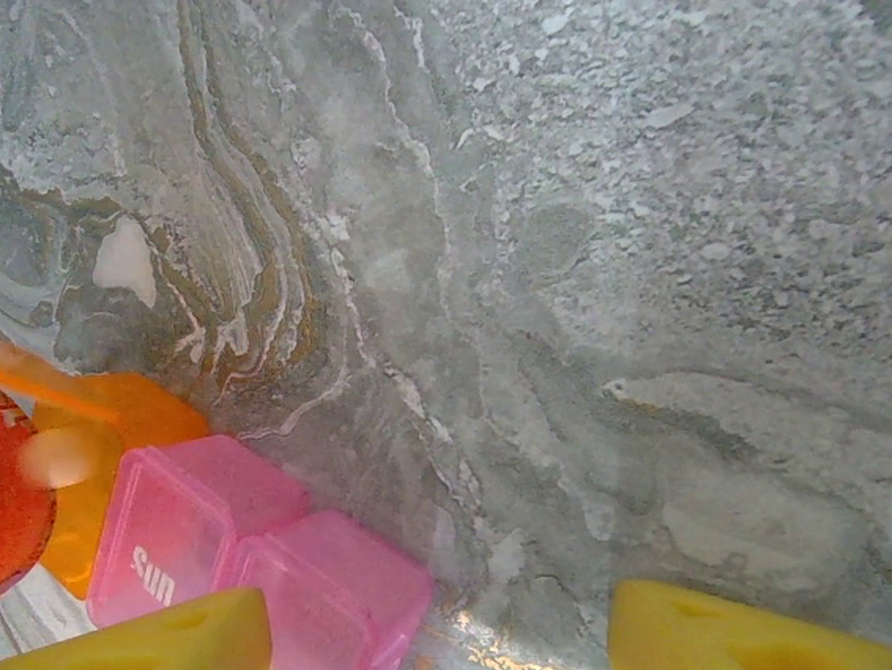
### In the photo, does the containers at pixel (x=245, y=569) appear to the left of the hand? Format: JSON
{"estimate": true}

